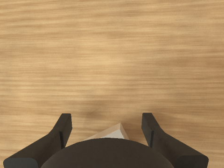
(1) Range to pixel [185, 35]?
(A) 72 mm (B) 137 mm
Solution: (B)
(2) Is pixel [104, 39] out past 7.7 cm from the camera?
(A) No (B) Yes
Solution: (B)
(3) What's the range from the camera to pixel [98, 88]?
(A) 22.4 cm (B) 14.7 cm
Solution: (B)
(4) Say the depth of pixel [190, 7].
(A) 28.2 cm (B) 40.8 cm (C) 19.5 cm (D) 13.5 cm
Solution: (D)
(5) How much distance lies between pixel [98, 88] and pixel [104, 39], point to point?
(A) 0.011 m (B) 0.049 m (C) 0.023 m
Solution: (B)
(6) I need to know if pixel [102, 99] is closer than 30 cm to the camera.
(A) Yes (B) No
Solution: (A)
